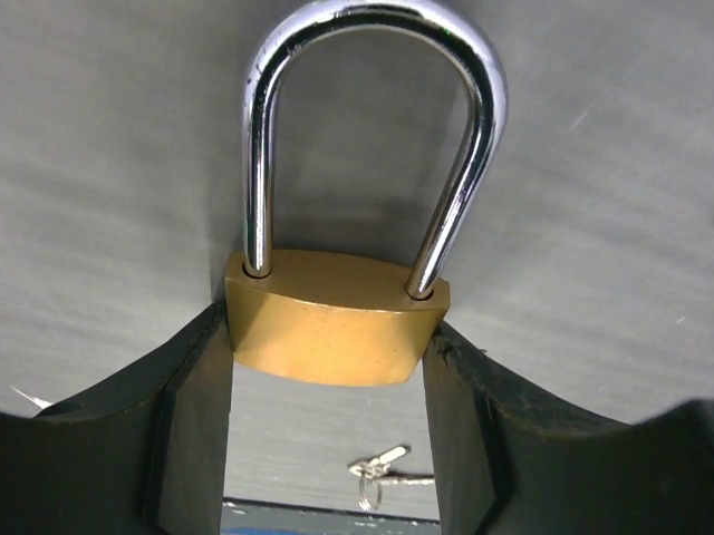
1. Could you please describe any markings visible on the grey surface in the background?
The grey surface has faint streaks and a few small, light scratch-like marks.
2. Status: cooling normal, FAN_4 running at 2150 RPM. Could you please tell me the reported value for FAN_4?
2150 RPM
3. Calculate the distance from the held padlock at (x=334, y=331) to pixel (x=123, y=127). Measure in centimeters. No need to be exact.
7
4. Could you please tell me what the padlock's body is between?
The padlock's body is between the two dark fingers of the gripper.
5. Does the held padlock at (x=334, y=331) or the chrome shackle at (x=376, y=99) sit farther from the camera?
held padlock
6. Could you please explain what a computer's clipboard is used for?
A clipboard temporarily holds copied or cut data so that it can be pasted elsewhere.
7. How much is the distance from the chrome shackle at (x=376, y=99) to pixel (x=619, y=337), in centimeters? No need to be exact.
12
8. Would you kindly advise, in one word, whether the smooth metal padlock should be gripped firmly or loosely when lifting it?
Firmly
